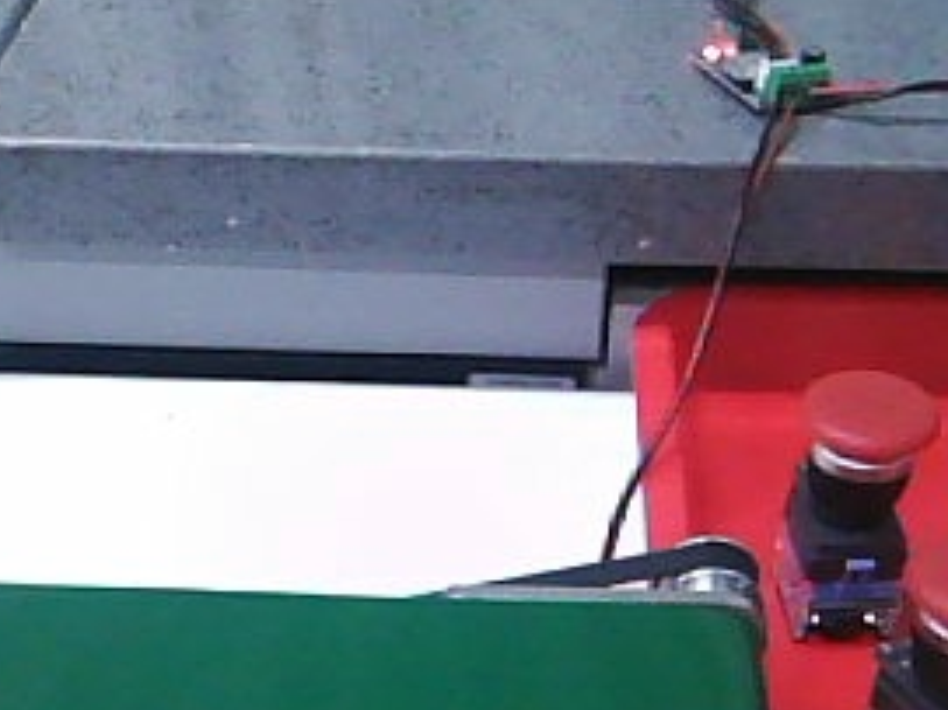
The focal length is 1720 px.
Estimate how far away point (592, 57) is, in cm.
60.9
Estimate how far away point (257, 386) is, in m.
0.624
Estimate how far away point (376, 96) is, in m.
0.589
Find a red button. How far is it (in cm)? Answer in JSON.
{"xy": [869, 414], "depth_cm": 47.1}
